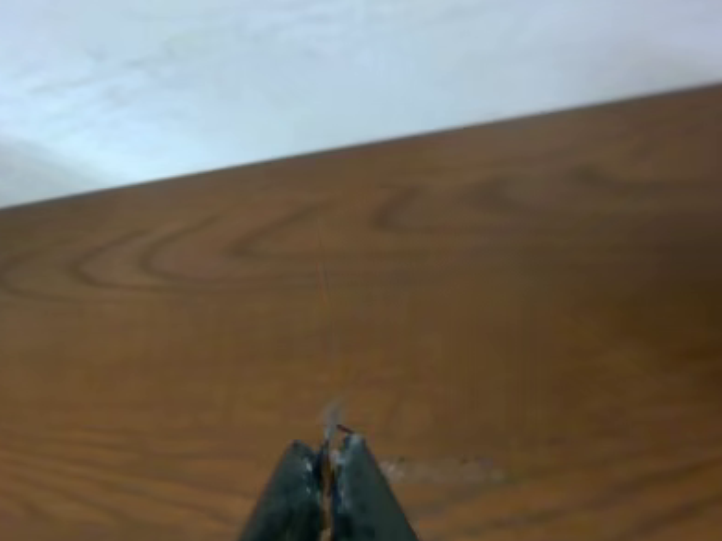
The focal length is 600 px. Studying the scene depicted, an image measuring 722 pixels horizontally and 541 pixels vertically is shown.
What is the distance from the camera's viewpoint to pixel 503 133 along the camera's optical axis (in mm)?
538

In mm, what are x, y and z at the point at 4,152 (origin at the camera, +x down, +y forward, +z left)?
(-129, 620, 387)

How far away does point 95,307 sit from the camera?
1.875 feet

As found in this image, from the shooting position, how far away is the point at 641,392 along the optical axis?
15.51 inches

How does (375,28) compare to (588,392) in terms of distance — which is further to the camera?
(375,28)

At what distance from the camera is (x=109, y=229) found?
62.5cm

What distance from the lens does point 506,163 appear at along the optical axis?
1.705 feet

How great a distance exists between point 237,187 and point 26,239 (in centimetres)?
27.1

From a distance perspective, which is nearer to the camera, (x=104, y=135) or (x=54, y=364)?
(x=54, y=364)

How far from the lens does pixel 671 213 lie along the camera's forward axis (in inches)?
17.88

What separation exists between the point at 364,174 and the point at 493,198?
12.3 cm

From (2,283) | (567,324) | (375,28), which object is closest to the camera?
(567,324)

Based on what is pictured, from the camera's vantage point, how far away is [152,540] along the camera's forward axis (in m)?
0.429

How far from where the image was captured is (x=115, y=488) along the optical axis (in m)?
0.460

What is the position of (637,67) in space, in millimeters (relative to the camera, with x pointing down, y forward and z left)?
(-161, 494, -218)

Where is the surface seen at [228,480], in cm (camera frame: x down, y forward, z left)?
(15.8, 43.8, 10.0)

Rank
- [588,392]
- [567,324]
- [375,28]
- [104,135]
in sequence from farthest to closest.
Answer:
1. [104,135]
2. [375,28]
3. [567,324]
4. [588,392]

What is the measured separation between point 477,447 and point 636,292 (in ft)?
0.506

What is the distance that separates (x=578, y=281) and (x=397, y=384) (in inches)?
5.92

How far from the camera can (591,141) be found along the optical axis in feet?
1.666

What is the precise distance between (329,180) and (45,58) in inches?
10.87

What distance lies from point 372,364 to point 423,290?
0.072m
